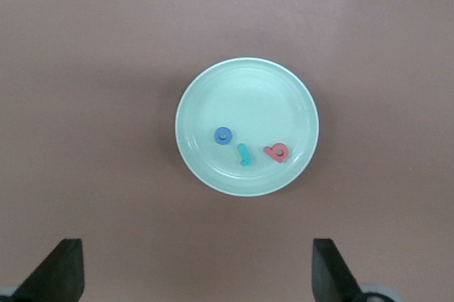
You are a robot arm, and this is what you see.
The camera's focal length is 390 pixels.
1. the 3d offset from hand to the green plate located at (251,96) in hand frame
right by 4.8 centimetres, up by 3.4 centimetres and forward by 38.8 centimetres
